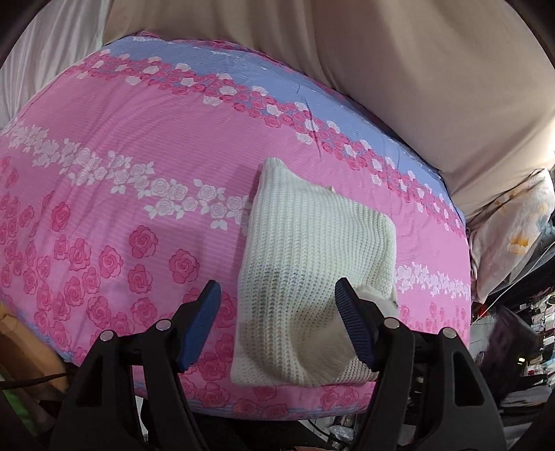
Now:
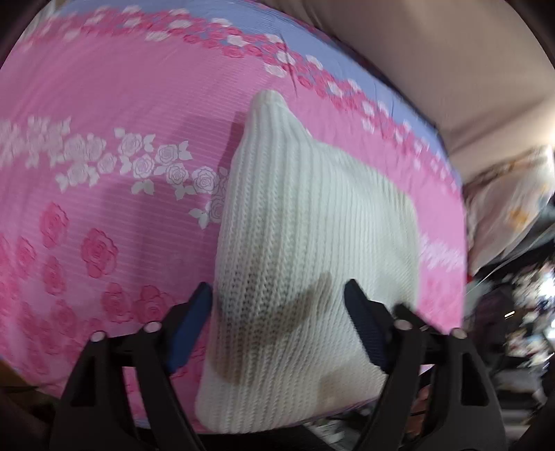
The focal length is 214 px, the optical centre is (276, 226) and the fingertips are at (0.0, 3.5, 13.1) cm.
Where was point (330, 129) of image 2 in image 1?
[346, 186]
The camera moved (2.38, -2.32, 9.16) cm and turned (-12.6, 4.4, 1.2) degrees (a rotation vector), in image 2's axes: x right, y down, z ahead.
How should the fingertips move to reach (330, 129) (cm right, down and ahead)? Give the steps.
Match in image 1: (346, 186)
Lens distortion: too large to triangulate
Depth ≈ 28.5 cm
Right of the camera ≈ 7.9 cm
Down from the camera ≈ -14.3 cm
From the fingertips = (right, down, depth) - fingertips = (7.9, -14.3, 28.5) - (0.0, 3.5, 13.1) = (7.9, -17.8, 15.4) cm
If I closed now, would that point be between the fingertips? no
